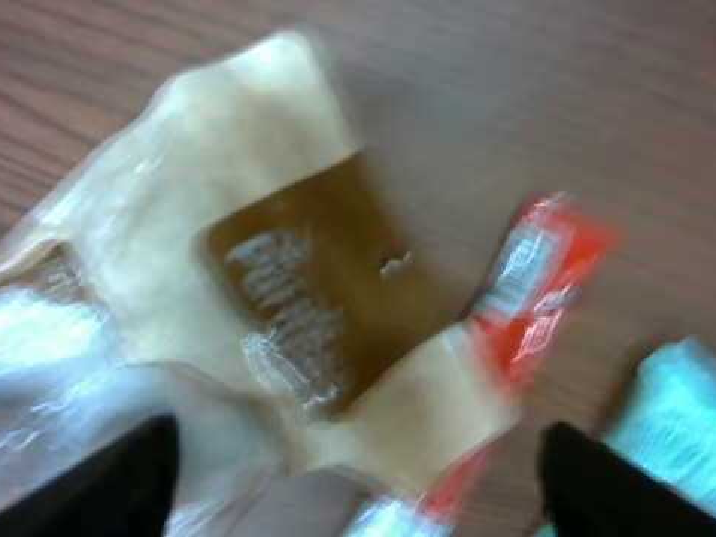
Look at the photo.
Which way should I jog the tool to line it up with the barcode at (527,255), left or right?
right
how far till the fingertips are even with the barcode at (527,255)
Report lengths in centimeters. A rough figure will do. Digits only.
9
